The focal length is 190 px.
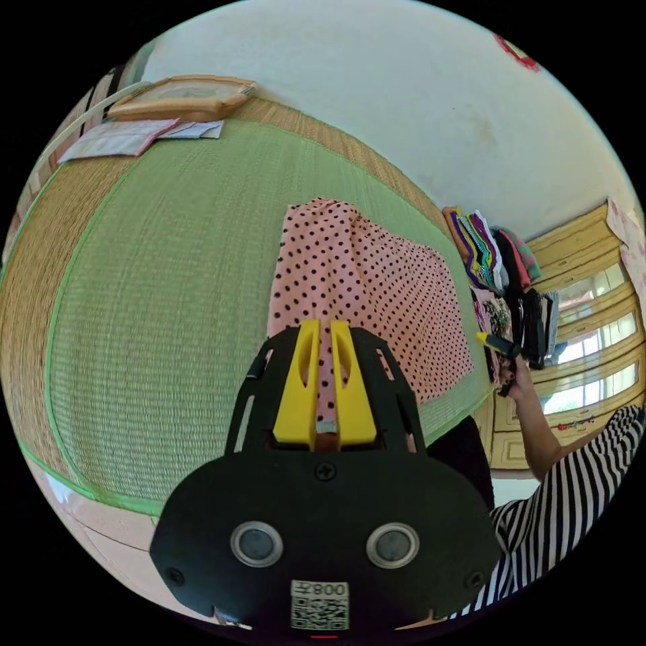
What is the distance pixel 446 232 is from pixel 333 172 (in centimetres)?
94.9

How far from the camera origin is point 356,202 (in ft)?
1.66

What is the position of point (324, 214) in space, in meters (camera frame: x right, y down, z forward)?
(-0.004, -0.244, 0.358)

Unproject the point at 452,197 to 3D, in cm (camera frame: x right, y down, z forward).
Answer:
(94.3, -99.0, 102.0)

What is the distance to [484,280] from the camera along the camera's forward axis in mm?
1062

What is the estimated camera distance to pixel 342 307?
34.5 centimetres

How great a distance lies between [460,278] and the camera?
904mm

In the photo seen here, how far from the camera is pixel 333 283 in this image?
348 millimetres

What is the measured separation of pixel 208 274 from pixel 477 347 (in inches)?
44.65

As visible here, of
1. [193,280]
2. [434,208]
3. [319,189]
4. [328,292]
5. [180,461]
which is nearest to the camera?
[180,461]

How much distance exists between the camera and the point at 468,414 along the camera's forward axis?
1.955 feet

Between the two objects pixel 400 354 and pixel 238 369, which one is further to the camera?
pixel 400 354

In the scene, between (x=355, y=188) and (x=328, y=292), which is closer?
(x=328, y=292)

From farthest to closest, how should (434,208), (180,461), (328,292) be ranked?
1. (434,208)
2. (328,292)
3. (180,461)

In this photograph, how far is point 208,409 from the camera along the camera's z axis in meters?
0.21

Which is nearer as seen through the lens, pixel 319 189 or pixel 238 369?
pixel 238 369

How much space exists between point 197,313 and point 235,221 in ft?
0.61

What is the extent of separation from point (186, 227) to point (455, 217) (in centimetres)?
159.5

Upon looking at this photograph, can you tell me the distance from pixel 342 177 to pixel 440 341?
61.4 cm

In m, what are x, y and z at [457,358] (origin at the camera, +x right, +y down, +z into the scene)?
(0.446, 0.094, 0.550)

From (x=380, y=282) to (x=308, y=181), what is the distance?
1.107 feet

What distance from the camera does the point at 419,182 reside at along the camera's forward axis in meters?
0.96

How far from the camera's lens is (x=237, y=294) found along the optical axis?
269mm
